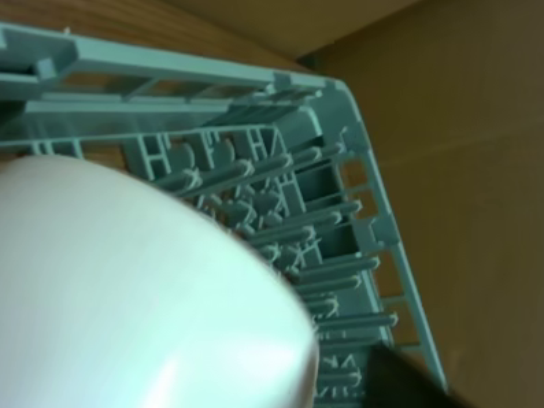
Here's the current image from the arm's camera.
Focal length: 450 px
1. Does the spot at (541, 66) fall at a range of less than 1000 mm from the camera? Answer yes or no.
Yes.
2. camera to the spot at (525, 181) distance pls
54.2 cm.
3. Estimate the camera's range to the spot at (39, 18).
27.7 cm.
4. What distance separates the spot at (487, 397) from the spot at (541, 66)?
41.1 cm.
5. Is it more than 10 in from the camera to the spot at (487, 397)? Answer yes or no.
Yes.
